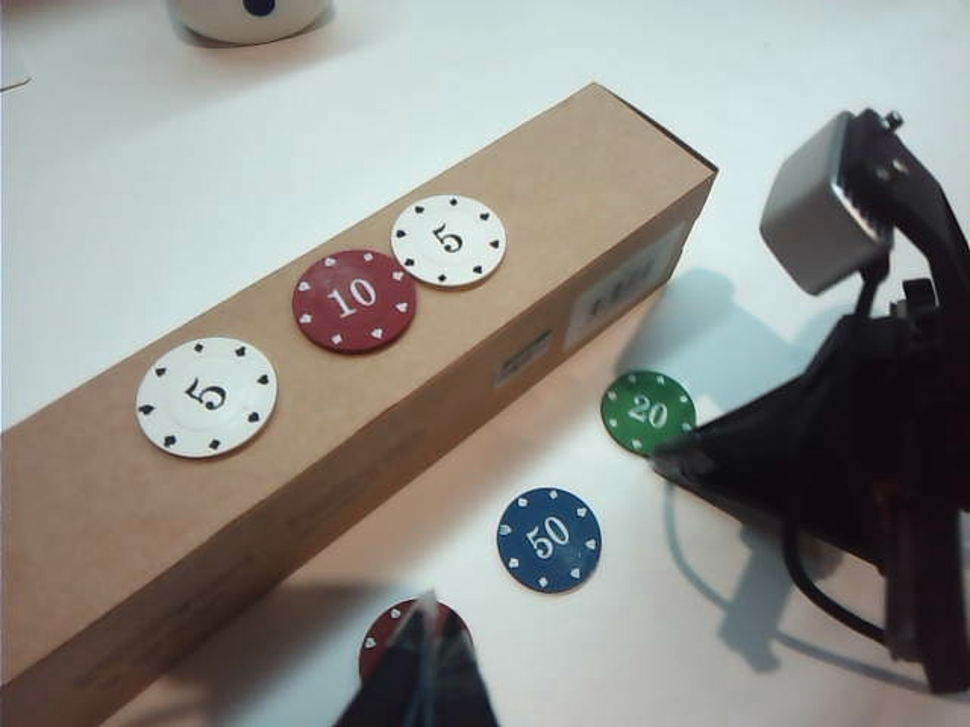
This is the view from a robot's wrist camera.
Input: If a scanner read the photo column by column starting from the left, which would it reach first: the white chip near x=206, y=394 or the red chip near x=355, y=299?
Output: The white chip
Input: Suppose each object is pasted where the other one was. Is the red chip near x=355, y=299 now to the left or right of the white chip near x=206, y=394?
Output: Left
